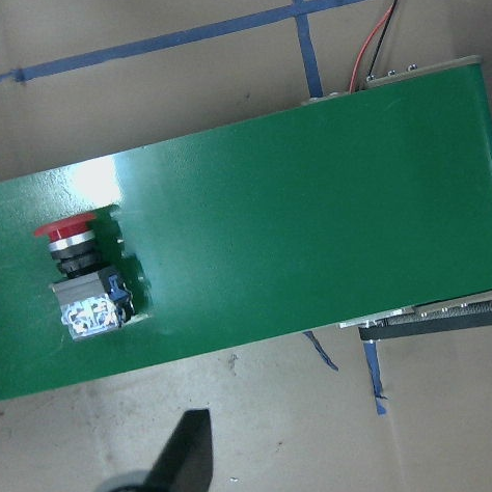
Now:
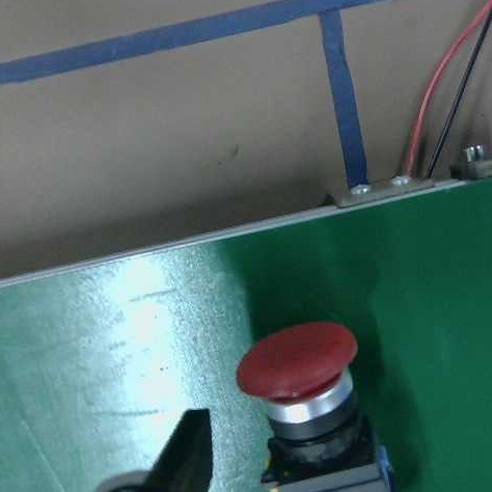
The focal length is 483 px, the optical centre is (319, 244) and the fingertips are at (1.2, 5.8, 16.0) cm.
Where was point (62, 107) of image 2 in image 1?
[147, 71]
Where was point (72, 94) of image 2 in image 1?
[153, 64]
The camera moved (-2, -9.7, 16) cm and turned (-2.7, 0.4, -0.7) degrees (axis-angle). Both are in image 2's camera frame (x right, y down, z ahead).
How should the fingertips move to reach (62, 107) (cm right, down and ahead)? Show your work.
Match in image 1: (147, 71)
Lens distortion: small
With the camera's turn undone = (147, 71) rotated by (2.7, -0.4, 0.7) degrees = (142, 42)
Disparity in x = 142 - 62 = 80 px
Pixels from centre = 142 - 319 = -177 px
Depth = (focal length * move right - pixels from centre * move ahead) / disparity = (483 * (-2) - (-177) * 16) / 80 = (-966 - (-2832)) / 80 = 1866 / 80 = 23.3 cm
Right of the camera = (x - centre x) * depth / focal length = (62 - 319) * 23.3 / 483 = -12.4 cm
Down from the camera = (y - centre y) * depth / focal length = (107 - 244) * 23.3 / 483 = -6.6 cm
Offset = (right, down, depth) - fingertips = (-12.4, -6.6, 23.3) - (1.2, 5.8, 16.0) = (-13.6, -12.4, 7.3) cm
Between the fingers? no
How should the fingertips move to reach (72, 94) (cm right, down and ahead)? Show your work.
Match in image 1: (153, 64)
Lens distortion: small
With the camera's turn undone = (153, 64) rotated by (2.7, -0.4, 0.7) degrees = (148, 35)
Disparity in x = 148 - 72 = 76 px
Pixels from centre = 148 - 319 = -171 px
Depth = (focal length * move right - pixels from centre * move ahead) / disparity = (483 * (-2) - (-171) * 16) / 76 = (-966 - (-2736)) / 76 = 1770 / 76 = 23.3 cm
Right of the camera = (x - centre x) * depth / focal length = (72 - 319) * 23.3 / 483 = -11.9 cm
Down from the camera = (y - centre y) * depth / focal length = (94 - 244) * 23.3 / 483 = -7.2 cm
Offset = (right, down, depth) - fingertips = (-11.9, -7.2, 23.3) - (1.2, 5.8, 16.0) = (-13.1, -13.0, 7.3) cm
Between the fingers? no
